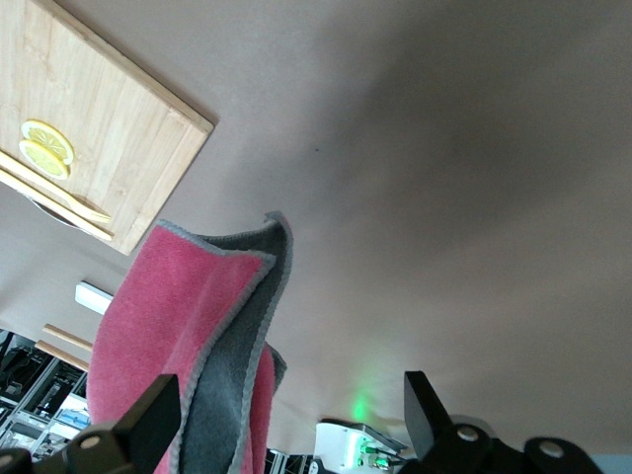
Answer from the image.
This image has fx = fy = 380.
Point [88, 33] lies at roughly 33.1 cm from the camera.
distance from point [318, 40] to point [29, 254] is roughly 74.8 cm
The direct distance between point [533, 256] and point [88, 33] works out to 47.1 cm.
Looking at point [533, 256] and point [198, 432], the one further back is point [533, 256].
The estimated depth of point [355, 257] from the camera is 47.2 cm.
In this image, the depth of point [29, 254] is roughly 74.3 cm.
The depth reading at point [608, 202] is 32.4 cm.
